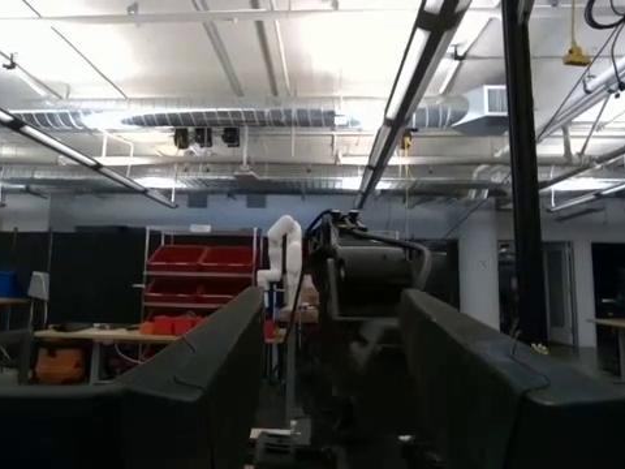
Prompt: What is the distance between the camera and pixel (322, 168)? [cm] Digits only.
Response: 469.6

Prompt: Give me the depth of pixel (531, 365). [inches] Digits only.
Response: 2.6

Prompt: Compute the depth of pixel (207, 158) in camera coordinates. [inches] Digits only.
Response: 176.9

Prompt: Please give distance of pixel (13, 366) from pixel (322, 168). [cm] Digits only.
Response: 348.7

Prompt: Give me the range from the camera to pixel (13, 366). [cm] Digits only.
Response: 358.0

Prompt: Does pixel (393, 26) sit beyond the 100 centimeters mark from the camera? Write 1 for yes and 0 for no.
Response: 1

